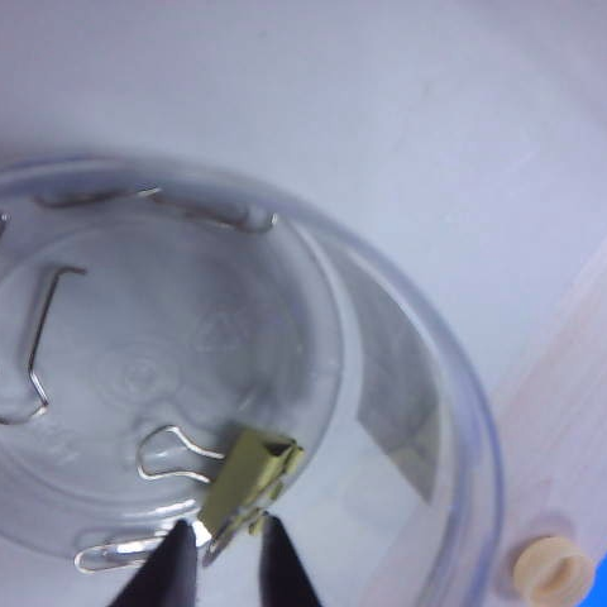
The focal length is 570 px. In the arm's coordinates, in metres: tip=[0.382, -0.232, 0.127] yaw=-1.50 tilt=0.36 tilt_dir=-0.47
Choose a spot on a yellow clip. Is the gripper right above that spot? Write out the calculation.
Yellow clip: at (249, 486)
Going straight down, the gripper lands at: (214, 424)
Gap right in the image ≈ 0.007 m
Gap up in the image ≈ -0.012 m
Image right, in the arm's axes = (cos(yaw), sin(yaw)) = (cos(-1.50), sin(-1.50)) = (0.071, -0.997)
Image up, in the arm's axes = (-sin(yaw), cos(yaw)) = (0.997, 0.071)
Move = gap right · image right + gap up · image up = 0.007 · (0.071, -0.997) + (-0.012) · (0.997, 0.071) = (-0.011, -0.008) m
Goal = tip + move = (0.382, -0.232) + (-0.011, -0.008) = (0.371, -0.240) m
Length of the move = √((-0.011)² + (-0.008)²) = 0.014 m
Lined up (within 0.02 m)? 0.014 < 0.02, so yes
